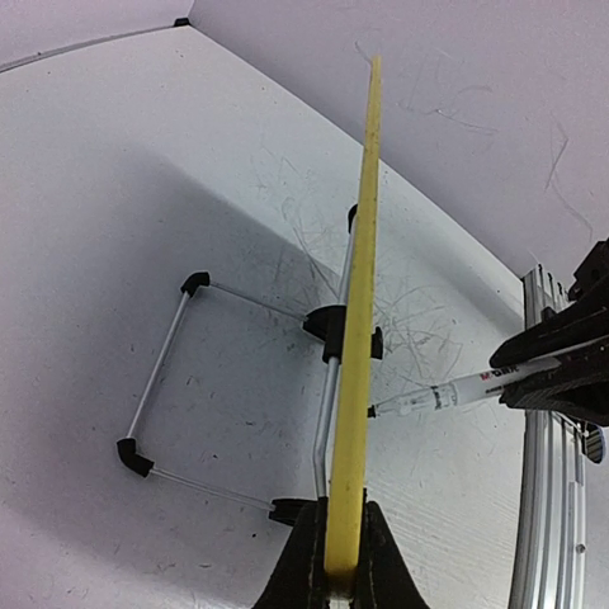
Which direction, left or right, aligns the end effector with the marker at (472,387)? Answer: Right.
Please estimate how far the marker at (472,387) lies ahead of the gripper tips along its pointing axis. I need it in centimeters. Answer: 6 cm.
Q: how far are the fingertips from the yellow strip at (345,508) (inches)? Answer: 1 in.
